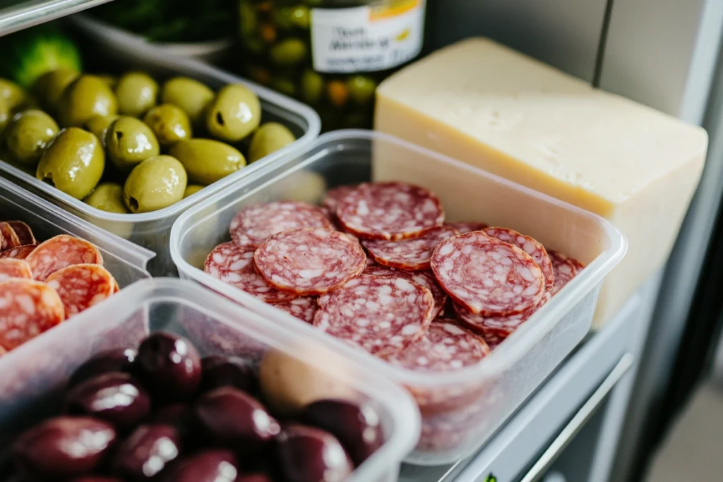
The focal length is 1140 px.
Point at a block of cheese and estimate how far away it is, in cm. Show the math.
Location: (553, 145)
Opposite edges: (400, 70), (684, 212)
Size in the image = sqrt((684 - 400)**2 + (212 - 70)**2) = 318 px
Real size ~ 12.9 cm
Distance from the camera = focal length * real size / size in the image = 1140 * 12.9 / 318 = 46.2 cm
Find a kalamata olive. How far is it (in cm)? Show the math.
Location: (111, 399)
Opposite edges: (67, 394), (150, 404)
Size in the image = sqrt((150 - 67)**2 + (404 - 394)**2) = 84 px
Real size ~ 2.5 cm
Distance from the camera = focal length * real size / size in the image = 1140 * 2.5 / 84 = 33.9 cm
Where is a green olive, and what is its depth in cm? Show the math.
Location: (207, 159)
Opposite edges: (170, 153), (245, 164)
Size in the image = sqrt((245 - 170)**2 + (164 - 153)**2) = 76 px
Real size ~ 3.0 cm
Distance from the camera = focal length * real size / size in the image = 1140 * 3.0 / 76 = 45.0 cm
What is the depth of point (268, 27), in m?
0.489
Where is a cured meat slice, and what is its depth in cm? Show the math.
Location: (375, 313)
Opposite edges: (313, 317), (432, 310)
Size in the image = sqrt((432 - 313)**2 + (317 - 310)**2) = 119 px
Real size ~ 4.1 cm
Distance from the camera = focal length * real size / size in the image = 1140 * 4.1 / 119 = 39.3 cm
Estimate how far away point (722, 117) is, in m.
0.490
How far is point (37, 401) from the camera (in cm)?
35.6
